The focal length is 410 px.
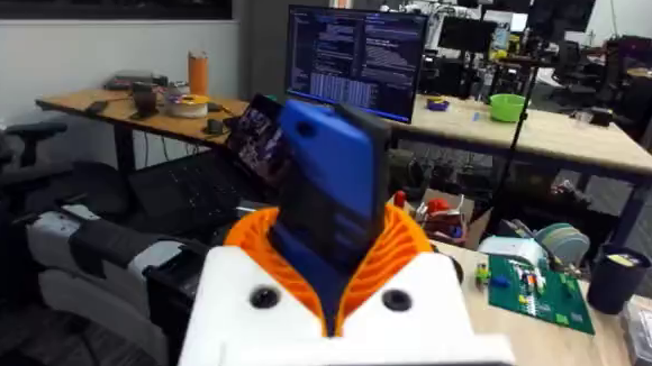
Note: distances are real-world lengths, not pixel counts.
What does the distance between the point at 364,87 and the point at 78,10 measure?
5.227ft

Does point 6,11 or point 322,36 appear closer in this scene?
point 322,36

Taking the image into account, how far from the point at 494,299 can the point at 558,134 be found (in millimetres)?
1762

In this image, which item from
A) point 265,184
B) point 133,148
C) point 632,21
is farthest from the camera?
point 632,21

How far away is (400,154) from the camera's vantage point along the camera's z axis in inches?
112.23

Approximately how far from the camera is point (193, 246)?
41.2cm

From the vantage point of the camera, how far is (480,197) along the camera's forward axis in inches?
98.16

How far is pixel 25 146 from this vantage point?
1791 mm

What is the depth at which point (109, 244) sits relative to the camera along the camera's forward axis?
1.322ft

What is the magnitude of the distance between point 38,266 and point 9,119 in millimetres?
1817

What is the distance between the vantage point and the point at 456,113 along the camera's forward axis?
232.2 centimetres

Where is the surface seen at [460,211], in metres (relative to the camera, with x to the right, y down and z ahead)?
(0.356, 0.076, 1.099)

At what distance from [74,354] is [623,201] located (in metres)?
3.633

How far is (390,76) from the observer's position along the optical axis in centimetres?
139.8

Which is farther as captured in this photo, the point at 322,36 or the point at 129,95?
the point at 129,95

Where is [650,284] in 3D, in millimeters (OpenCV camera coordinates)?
(1713, 539, 2209)

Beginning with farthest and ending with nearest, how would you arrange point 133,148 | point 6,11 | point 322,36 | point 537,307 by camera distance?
point 133,148, point 6,11, point 322,36, point 537,307

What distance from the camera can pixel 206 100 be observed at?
6.003ft

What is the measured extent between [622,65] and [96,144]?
241.06 inches

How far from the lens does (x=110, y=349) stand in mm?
1512

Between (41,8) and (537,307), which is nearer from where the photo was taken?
(537,307)

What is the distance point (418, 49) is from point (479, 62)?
4149mm

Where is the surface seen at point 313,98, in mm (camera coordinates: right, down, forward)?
(-52, -340, 1643)
